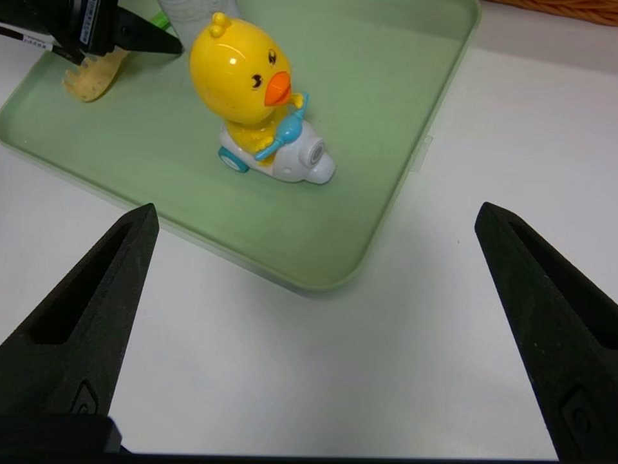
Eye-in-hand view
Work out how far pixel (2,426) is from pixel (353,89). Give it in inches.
~12.5 inches

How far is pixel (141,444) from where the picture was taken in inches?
It's 10.3 inches away.

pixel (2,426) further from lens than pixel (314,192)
no

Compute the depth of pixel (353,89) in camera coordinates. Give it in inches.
Looks like 13.0 inches.

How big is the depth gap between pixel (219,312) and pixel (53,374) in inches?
8.7 inches behind.

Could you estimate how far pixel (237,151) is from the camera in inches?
That's 11.6 inches.

